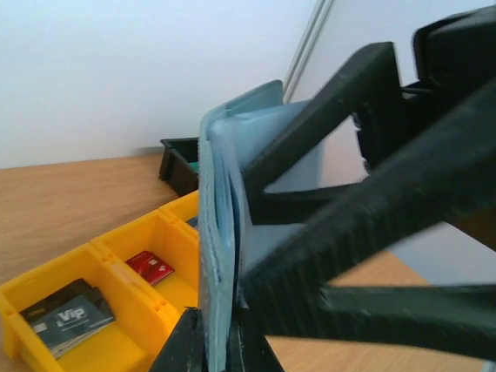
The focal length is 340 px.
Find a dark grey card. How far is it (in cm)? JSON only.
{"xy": [70, 316], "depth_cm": 37.4}
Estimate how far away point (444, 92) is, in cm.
11.7
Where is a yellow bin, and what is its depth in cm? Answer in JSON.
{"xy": [36, 349], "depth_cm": 29.7}
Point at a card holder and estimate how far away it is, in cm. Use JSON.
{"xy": [222, 226], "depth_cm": 8.2}
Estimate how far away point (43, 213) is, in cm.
53.3
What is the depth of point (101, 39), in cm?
55.8
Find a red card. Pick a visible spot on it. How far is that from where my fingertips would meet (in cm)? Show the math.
Where the fingertips would meet: pixel (217, 327), depth: about 9.5 cm
Red card: pixel (150, 266), depth: about 49.6 cm
Ahead = object depth - fingertip depth = 49.6 - 9.5 = 40.1 cm
Right of the fingertips: about -9.5 cm
Down from the fingertips: about 5.3 cm
Straight-line distance = sqrt(ahead^2 + right^2 + down^2) = sqrt(40.1^2 + (-9.5)^2 + 5.3^2) = 41.5 cm
